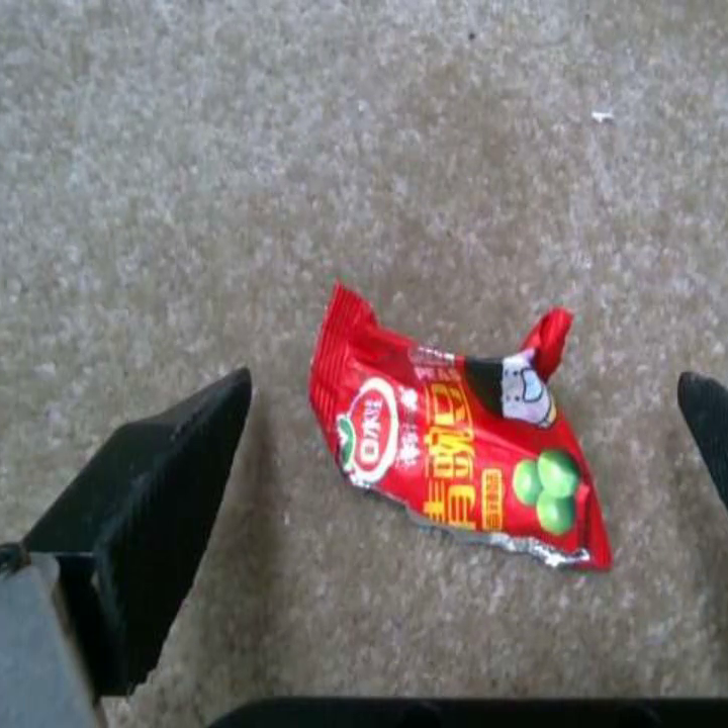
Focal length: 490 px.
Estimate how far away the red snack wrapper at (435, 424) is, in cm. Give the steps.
Physical size ≈ 6.2 cm
Edge pixels: (313, 411), (577, 440)
Size in pixels = √((577 − 313)² + (440 − 411)²) = 266 px
Distance = focal length × physical size / size in pixels = 490 × 6.2 / 266 = 11.4 cm
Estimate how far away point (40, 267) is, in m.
0.14
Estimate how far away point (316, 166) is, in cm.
15.8
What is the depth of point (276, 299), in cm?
13.9
